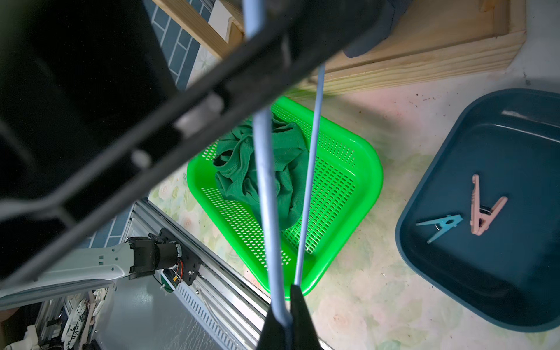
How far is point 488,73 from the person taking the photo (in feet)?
0.989

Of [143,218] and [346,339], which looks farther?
[143,218]

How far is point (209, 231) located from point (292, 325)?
0.509 meters

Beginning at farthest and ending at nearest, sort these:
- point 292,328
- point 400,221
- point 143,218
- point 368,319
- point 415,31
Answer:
point 143,218 → point 415,31 → point 368,319 → point 400,221 → point 292,328

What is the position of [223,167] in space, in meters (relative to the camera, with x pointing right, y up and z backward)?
(-0.121, 0.026, -0.402)

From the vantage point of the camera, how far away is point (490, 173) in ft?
0.921

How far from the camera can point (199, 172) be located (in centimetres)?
46.8

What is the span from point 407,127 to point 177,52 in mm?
764

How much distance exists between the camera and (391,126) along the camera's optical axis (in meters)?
0.358

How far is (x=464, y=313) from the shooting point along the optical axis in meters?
0.273

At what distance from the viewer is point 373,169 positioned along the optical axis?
0.877ft

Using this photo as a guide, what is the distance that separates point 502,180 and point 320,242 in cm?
27.8

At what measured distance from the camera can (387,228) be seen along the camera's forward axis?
335 mm

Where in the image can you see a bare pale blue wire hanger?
(266, 193)

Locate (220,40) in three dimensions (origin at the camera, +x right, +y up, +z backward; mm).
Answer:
(-154, 328, -490)

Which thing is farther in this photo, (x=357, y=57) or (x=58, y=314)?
(x=58, y=314)

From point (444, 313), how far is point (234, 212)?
15.23 inches

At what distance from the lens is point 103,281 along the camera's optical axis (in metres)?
0.443
